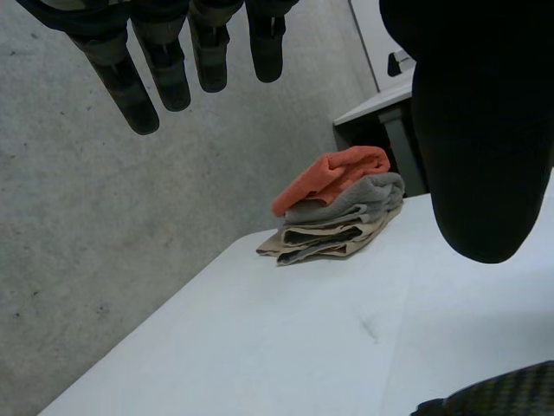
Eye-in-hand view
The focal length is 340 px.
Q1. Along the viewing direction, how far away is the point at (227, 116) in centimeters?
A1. approximately 107.2 cm

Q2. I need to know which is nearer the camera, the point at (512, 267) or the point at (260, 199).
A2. the point at (512, 267)

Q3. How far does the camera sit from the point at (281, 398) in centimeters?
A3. approximately 35.4 cm

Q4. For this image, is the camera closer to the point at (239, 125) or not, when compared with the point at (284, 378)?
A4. no

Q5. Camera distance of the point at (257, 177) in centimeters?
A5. approximately 113.6 cm

